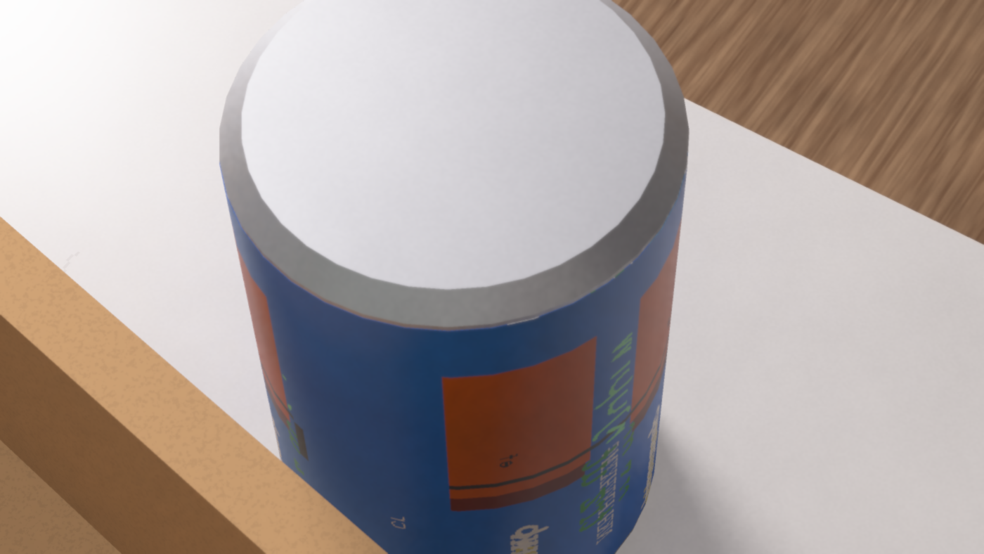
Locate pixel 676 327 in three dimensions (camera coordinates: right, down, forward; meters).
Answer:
(0.038, 0.011, 0.425)

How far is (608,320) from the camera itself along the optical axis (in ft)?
1.03

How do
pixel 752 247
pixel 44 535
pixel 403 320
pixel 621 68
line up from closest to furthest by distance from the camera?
pixel 403 320 → pixel 621 68 → pixel 44 535 → pixel 752 247

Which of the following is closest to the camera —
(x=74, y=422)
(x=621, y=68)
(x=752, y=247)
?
(x=621, y=68)

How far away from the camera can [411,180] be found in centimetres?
31.0

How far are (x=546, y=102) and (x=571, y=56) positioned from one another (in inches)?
0.40

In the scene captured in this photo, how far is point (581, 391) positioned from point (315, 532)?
48 mm

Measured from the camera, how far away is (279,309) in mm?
318

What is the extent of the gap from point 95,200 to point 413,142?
0.15m

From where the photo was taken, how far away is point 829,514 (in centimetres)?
40.0

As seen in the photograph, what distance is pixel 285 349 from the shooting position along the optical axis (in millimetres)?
328

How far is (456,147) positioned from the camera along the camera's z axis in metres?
0.31

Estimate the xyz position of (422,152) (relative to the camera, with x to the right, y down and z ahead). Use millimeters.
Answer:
(-11, -19, 313)

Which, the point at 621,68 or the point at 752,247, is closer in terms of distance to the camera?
the point at 621,68

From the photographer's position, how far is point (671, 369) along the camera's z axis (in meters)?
0.42

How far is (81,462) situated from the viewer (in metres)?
0.37

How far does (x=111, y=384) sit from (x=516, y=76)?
3.26 inches

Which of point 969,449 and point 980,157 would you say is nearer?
point 969,449

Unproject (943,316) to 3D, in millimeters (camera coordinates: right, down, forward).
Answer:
(94, 8, 425)

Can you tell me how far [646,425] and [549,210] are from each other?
7.0 cm

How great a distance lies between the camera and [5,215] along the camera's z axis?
44.3 cm

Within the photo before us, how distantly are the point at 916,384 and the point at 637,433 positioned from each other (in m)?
0.08

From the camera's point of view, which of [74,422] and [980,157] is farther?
[980,157]
